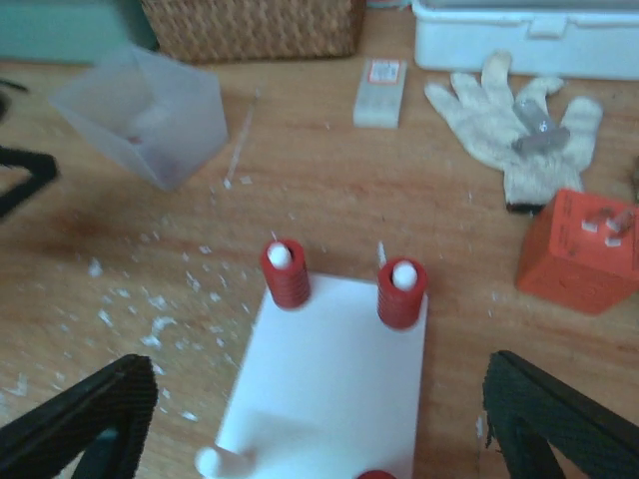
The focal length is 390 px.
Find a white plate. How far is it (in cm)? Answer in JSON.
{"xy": [334, 369], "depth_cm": 26.2}
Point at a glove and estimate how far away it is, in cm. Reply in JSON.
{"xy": [519, 129], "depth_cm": 38.6}
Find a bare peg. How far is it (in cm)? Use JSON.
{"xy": [214, 461], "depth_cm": 18.3}
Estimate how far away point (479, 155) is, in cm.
37.2
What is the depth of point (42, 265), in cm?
35.3
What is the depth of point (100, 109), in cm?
42.2
